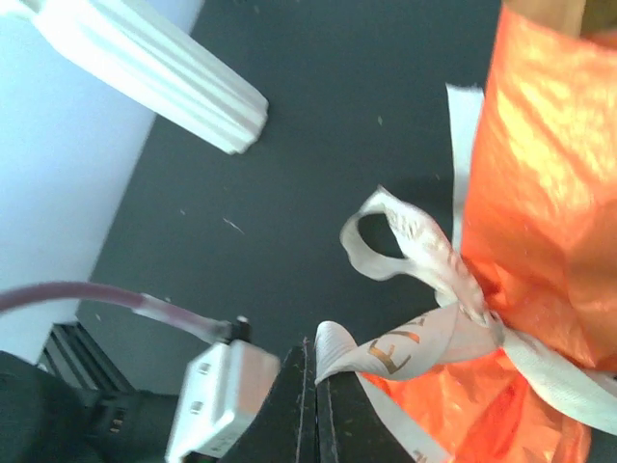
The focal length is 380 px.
The depth of point 529,348 is 0.161 metres.
As far as I can tell, point 296,330 is 0.316 metres from the camera.
Taking depth into account, point 415,163 and point 296,330 are 0.165 metres apart.
The photo places point 415,163 at a depth of 0.291 metres.
The distance from the camera to point 448,197 is 0.265 metres.
The depth of point 302,320 is 0.315 metres.
As far as I can tell, point 246,285 is 0.370 metres from the camera.
